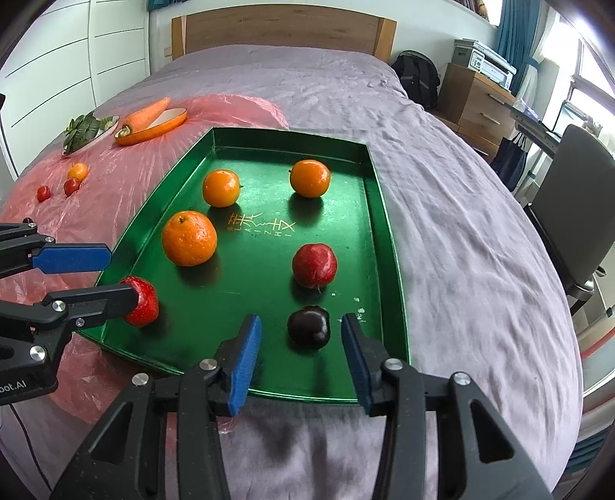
distance from camera to the point at column 229, row 428:
10.9 centimetres
nearest to cam (the green tray at column 384, row 246|the dark plum at column 309, row 327):
The dark plum
farther object (the point at column 372, row 285 | the carrot at column 150, row 119):
The carrot at column 150, row 119
